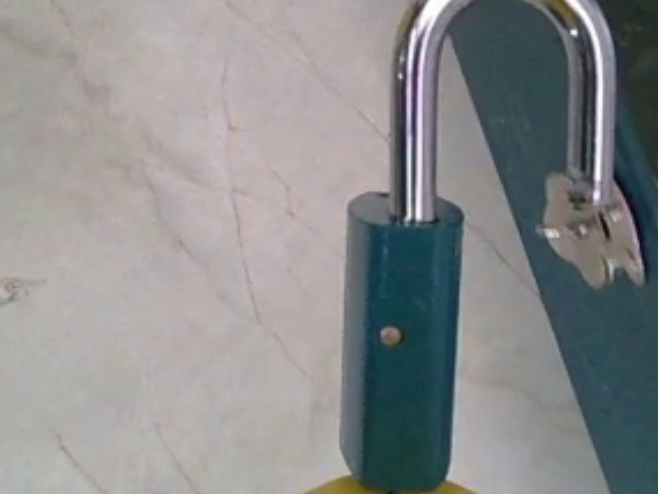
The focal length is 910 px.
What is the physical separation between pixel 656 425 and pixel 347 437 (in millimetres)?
101

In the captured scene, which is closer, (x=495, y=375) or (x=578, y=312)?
(x=578, y=312)

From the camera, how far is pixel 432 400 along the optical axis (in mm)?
80

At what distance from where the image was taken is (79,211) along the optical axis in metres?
0.207

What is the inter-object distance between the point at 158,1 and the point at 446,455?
0.161 metres

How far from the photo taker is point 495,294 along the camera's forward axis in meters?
0.212

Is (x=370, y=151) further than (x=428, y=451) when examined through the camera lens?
Yes

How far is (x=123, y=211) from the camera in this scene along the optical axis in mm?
208

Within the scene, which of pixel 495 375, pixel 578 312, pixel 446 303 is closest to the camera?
pixel 446 303

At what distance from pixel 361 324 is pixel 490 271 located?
13.8 centimetres

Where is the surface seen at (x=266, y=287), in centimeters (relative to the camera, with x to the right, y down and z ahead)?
(-1.4, 0.9, 20.8)

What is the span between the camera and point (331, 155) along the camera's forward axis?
0.698ft

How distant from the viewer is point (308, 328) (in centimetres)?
20.8

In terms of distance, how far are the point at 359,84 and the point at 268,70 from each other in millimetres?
22

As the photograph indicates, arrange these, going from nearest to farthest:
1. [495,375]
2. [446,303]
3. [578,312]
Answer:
[446,303]
[578,312]
[495,375]

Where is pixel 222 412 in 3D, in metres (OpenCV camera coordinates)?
(-0.023, 0.036, 0.204)

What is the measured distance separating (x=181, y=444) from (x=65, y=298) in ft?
0.134

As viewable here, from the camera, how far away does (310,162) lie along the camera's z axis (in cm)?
21.2

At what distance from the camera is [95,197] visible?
0.208 m

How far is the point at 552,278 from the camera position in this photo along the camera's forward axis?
0.650 feet

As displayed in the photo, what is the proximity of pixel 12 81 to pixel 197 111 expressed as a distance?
42 mm

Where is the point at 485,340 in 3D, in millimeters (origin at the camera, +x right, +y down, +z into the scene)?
(37, 22, 211)

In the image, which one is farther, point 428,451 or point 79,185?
point 79,185
